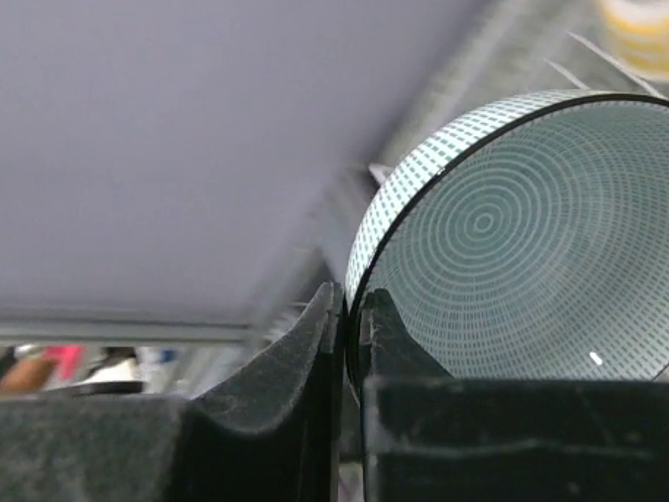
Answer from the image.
which nearer the surface at (x=477, y=106) or the surface at (x=119, y=264): the surface at (x=477, y=106)
the surface at (x=28, y=341) → the surface at (x=477, y=106) length: 55 cm
point-to-point distance the surface at (x=132, y=482)–the surface at (x=482, y=325): 16 cm
farther from lens, the surface at (x=482, y=325) or the surface at (x=28, y=341): the surface at (x=28, y=341)
distance from the surface at (x=224, y=180) to the surface at (x=119, y=264): 16 cm
depth of the surface at (x=224, y=180): 64 cm
the surface at (x=169, y=245) observed depth: 69 cm
